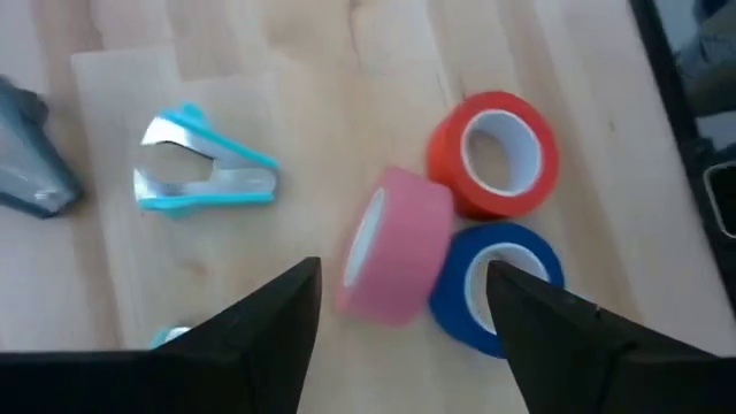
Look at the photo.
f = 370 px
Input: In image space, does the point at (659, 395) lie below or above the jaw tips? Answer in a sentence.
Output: In the picture, the point at (659, 395) is below the jaw tips.
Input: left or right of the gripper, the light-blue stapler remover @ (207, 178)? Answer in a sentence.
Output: Relative to the gripper, the light-blue stapler remover @ (207, 178) is on the left.
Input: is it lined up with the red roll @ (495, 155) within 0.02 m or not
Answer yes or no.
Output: no
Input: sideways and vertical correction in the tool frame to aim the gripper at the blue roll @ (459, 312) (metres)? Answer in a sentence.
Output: Aligning the claw with the blue roll @ (459, 312) in the gripper's own frame takes 0.027 m to the right and 0.039 m down.
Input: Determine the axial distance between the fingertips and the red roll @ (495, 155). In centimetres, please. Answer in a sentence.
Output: The remaining forward travel before the fingers are even with the red roll @ (495, 155) is 10.5 cm.
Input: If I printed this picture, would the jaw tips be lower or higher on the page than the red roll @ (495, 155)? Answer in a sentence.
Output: The jaw tips are lower in the picture.
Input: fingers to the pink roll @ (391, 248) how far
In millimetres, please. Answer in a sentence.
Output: From the fingertips, the distance to the pink roll @ (391, 248) comes to 21 mm.
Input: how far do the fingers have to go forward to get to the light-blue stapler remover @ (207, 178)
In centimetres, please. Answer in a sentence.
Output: The approach-axis offset between the TCP and the light-blue stapler remover @ (207, 178) is 7.1 cm.
